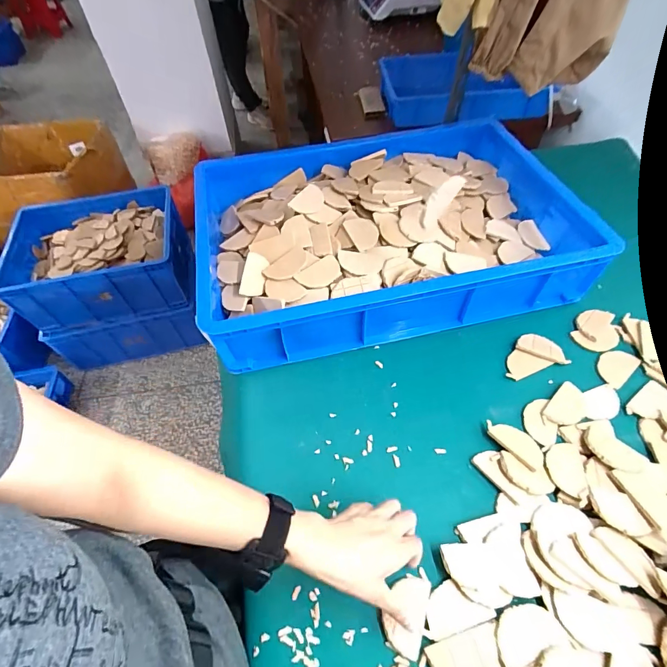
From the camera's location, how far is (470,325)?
0.61m

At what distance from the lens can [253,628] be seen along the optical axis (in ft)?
1.31

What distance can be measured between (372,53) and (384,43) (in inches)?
3.00

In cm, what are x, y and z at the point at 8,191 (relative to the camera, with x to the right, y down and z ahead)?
(-133.9, -58.4, 159.2)

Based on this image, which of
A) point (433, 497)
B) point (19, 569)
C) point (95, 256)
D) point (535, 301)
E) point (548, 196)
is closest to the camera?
point (19, 569)

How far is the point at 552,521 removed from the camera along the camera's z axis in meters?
0.44

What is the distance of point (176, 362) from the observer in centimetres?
151.2

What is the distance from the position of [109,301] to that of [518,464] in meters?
1.29

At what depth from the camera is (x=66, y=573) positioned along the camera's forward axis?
160mm

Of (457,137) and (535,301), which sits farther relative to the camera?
(457,137)

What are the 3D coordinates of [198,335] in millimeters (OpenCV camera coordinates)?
(-520, 9, 1492)

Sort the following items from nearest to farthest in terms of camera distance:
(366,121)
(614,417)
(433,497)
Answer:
(433,497), (614,417), (366,121)

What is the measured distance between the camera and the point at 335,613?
1.337 ft

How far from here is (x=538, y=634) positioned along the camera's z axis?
1.247 feet

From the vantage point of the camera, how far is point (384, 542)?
0.37m

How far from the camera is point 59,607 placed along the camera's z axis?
149mm

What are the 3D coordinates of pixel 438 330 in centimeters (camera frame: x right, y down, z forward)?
(16.5, -0.5, 60.9)

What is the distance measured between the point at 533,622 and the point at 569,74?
2.360ft

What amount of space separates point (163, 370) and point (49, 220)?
0.67 metres

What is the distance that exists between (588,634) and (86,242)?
155.0 centimetres

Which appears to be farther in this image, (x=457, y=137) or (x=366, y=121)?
(x=366, y=121)

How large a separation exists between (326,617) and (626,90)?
4.440 feet
